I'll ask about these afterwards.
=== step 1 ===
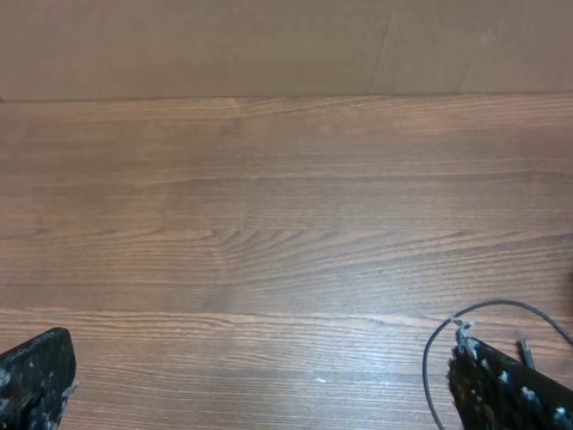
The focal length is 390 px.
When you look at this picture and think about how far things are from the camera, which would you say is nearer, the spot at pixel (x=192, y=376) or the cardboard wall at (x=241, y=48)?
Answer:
The spot at pixel (x=192, y=376)
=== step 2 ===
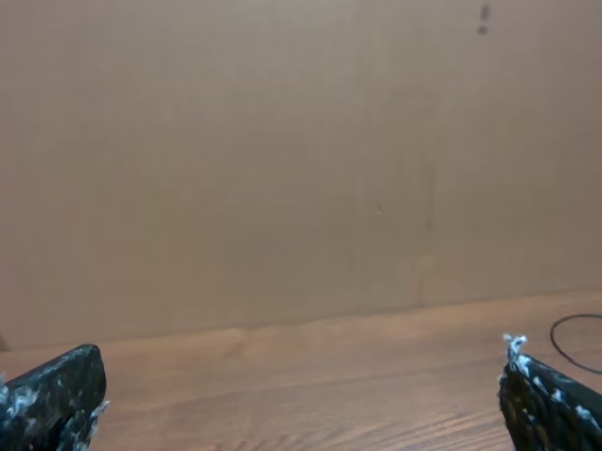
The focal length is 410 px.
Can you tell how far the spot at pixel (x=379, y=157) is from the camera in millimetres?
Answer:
694 millimeters
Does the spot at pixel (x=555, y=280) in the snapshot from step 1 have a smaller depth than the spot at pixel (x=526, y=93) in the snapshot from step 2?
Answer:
Yes
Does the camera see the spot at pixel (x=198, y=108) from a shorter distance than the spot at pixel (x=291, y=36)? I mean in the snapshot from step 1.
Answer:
No
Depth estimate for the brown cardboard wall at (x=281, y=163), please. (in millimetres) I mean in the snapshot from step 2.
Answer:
683 millimeters
